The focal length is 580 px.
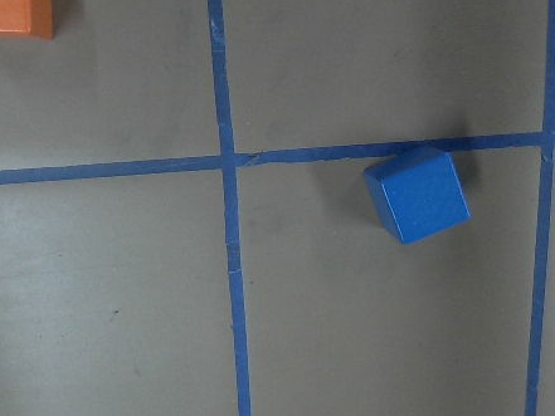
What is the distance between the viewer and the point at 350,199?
43.9 centimetres

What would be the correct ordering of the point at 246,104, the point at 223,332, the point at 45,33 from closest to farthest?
1. the point at 45,33
2. the point at 246,104
3. the point at 223,332

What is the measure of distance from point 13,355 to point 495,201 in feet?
1.27

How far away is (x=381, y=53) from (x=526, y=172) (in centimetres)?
14.3

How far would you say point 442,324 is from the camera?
46.6cm

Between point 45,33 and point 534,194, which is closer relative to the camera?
point 45,33

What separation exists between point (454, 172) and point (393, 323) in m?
0.14

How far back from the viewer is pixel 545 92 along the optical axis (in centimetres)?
43.6

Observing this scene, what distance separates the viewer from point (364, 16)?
16.33 inches

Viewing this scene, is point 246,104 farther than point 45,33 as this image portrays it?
Yes

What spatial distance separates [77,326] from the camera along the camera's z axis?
0.44 meters

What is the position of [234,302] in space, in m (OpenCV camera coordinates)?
(-0.033, 0.073, 0.446)

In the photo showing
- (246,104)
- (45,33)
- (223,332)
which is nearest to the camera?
(45,33)

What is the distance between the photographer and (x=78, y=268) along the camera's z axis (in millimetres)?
430

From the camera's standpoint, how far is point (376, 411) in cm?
47.6

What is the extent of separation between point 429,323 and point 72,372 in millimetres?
285

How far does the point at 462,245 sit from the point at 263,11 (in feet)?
0.75

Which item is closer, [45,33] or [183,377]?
[45,33]

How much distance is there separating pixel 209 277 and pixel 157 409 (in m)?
0.12

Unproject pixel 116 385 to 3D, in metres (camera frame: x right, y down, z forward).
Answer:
(-0.128, 0.141, 0.451)

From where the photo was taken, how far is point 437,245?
45.2 centimetres

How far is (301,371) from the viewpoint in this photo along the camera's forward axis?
46.2 cm

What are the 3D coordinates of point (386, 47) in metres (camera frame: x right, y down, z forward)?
(0.077, -0.114, 0.420)
